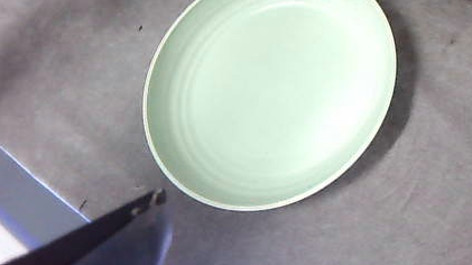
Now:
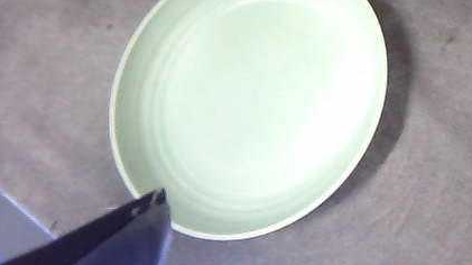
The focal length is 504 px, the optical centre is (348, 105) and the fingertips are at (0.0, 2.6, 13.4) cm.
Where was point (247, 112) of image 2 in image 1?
[267, 104]
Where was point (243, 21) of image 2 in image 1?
[265, 24]
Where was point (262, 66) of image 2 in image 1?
[282, 64]
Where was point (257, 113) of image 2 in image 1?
[276, 105]
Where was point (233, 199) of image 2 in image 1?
[253, 179]
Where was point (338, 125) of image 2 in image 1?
[350, 114]
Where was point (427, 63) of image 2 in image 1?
[431, 62]
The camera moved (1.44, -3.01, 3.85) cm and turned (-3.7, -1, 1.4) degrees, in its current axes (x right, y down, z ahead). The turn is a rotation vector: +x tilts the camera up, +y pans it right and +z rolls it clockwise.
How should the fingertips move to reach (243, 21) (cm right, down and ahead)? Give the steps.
Match in image 1: (265, 24)
Lens distortion: small
Corrected for the turn = (265, 24) rotated by (3.7, 1, -1.4) degrees = (271, -8)
Parallax in y = -8 - 21 = -29 px
Pixels from centre = -8 - 105 = -113 px
Depth = (focal length * move down - pixels from centre * move ahead) / parallax = (504 * (-3.01) - (-113) * 3.85) / (-29) = (-1517.04 - (-435.05)) / (-29) = -1081.99 / (-29) = 37.3 cm
Right of the camera = (x - centre x) * depth / focal length = (243 - 348) * 37.3 / 504 = -7.8 cm
Down from the camera = (y - centre y) * depth / focal length = (21 - 105) * 37.3 / 504 = -6.2 cm
Offset = (right, down, depth) - fingertips = (-7.8, -6.2, 37.3) - (0.0, 2.6, 13.4) = (-7.8, -8.8, 23.9) cm
Would the fingertips close on that exact spot? no
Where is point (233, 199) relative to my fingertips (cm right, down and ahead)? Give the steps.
Match in image 1: (253, 179)
Lens distortion: small
Corrected for the turn = (253, 179) rotated by (3.7, 1, -1.4) degrees = (264, 148)
Parallax in y = 148 - 199 = -51 px
Pixels from centre = 148 - 105 = 43 px
Depth = (focal length * move down - pixels from centre * move ahead) / parallax = (504 * (-3.01) - 43 * 3.85) / (-51) = (-1517.04 - 165.55) / (-51) = -1682.59 / (-51) = 33.0 cm
Right of the camera = (x - centre x) * depth / focal length = (233 - 348) * 33.0 / 504 = -7.5 cm
Down from the camera = (y - centre y) * depth / focal length = (199 - 105) * 33.0 / 504 = 6.2 cm
Offset = (right, down, depth) - fingertips = (-7.5, 6.2, 33.0) - (0.0, 2.6, 13.4) = (-7.5, 3.6, 19.6) cm
Would the fingertips close on that exact spot? no
